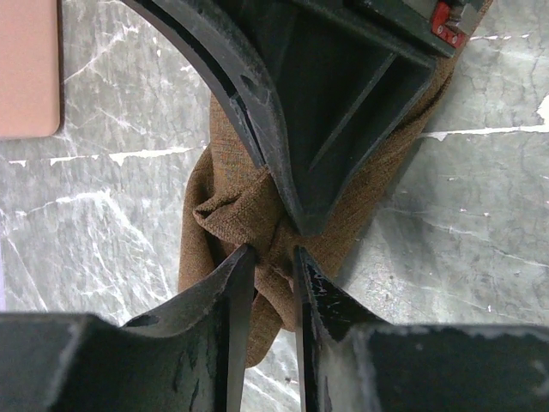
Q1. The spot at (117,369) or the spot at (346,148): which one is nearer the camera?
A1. The spot at (117,369)

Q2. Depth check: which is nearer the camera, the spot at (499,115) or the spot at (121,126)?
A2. The spot at (499,115)

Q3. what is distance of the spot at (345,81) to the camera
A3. ~113 millimeters

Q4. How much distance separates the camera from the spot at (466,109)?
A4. ~147 millimeters

